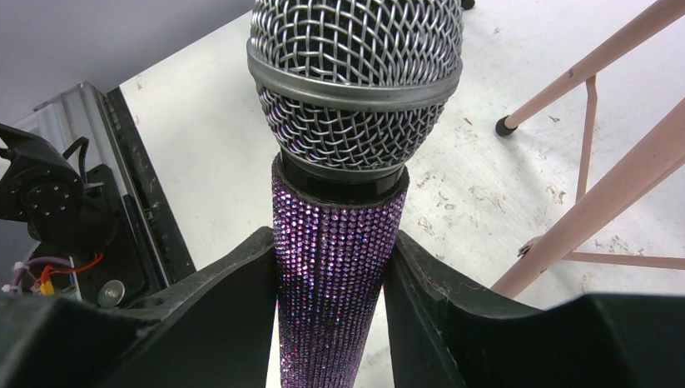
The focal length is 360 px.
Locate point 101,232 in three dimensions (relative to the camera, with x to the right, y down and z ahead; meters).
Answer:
(-0.264, 0.042, 0.388)

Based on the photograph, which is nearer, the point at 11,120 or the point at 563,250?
the point at 563,250

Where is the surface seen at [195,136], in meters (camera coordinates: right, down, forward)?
(-0.197, -0.076, 0.478)

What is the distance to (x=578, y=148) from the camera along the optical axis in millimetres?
380

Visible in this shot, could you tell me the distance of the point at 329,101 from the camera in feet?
0.229

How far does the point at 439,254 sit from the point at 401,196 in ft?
0.892

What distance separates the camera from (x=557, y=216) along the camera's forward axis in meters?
0.351

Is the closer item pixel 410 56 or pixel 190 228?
pixel 410 56

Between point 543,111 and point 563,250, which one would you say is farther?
point 543,111

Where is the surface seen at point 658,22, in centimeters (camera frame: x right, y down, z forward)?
(15.7, -8.5, 17.9)

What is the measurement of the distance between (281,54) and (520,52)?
47.4cm

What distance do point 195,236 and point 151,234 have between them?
0.062 meters

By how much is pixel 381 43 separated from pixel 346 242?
2.07 inches

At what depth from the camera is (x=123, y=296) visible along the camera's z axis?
375 millimetres

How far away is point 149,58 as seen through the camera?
58.9cm

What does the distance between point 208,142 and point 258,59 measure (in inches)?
16.82

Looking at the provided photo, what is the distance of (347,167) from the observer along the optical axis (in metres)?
0.084

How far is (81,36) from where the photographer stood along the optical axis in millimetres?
513

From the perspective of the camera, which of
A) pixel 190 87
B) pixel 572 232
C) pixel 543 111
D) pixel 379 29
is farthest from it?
pixel 190 87

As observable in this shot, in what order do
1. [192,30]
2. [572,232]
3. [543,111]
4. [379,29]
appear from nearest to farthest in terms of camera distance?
[379,29], [572,232], [543,111], [192,30]

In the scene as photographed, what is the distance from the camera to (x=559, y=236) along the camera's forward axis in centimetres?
17.5

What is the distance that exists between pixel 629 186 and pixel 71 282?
501mm

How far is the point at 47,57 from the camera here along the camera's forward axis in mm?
509
